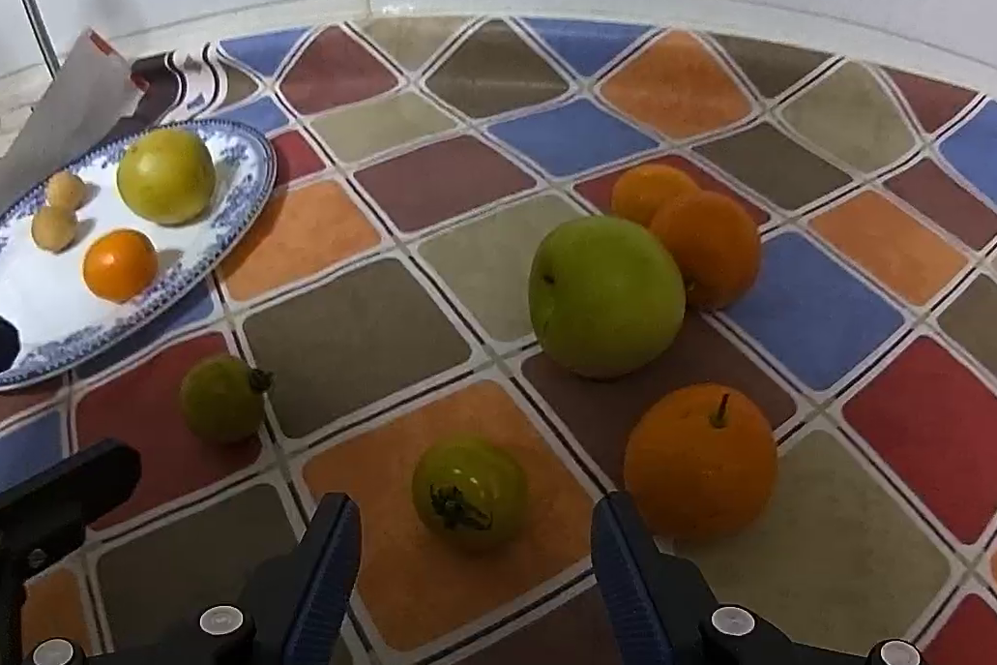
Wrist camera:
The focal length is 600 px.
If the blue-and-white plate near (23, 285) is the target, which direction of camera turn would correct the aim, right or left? left
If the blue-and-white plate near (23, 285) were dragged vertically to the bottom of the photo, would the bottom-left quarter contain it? yes
